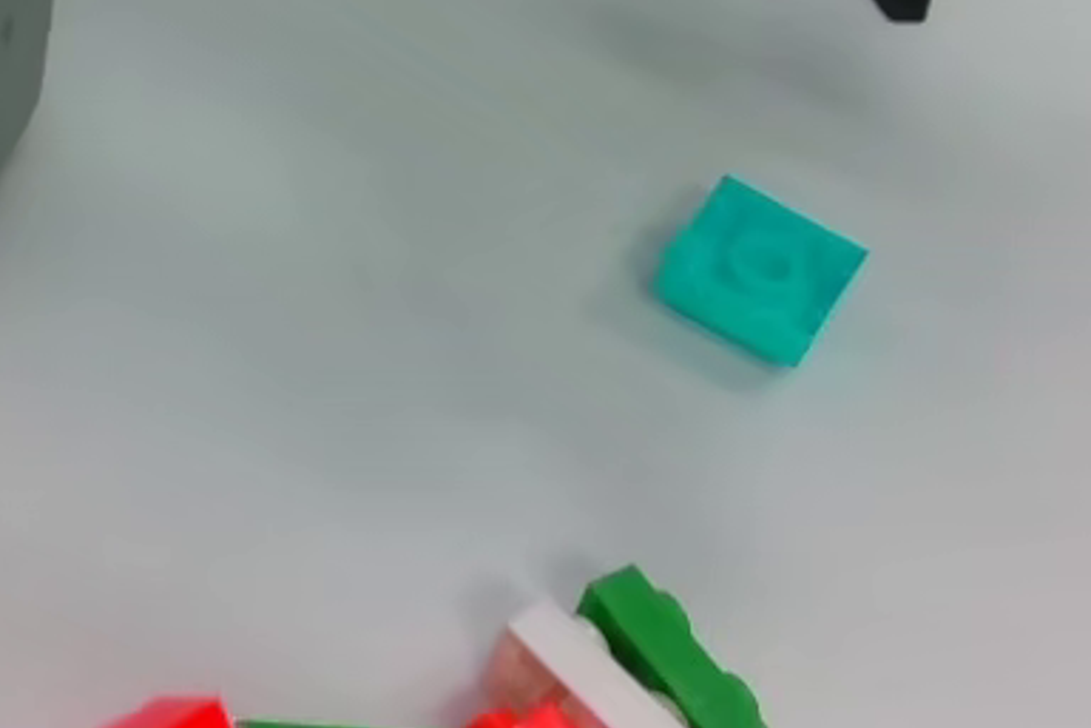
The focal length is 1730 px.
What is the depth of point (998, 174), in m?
0.38
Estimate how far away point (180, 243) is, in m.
0.33
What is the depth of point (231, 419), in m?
0.30
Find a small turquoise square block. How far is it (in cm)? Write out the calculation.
Position in the image: (751, 271)
Opposite edges: (684, 231), (830, 313)
Size in the image = √((830 - 684)² + (313 - 231)²) = 167 px
True size ≈ 3.0 cm
Depth = focal length · true size / size in the image = 1730 · 3.0 / 167 = 31.1 cm
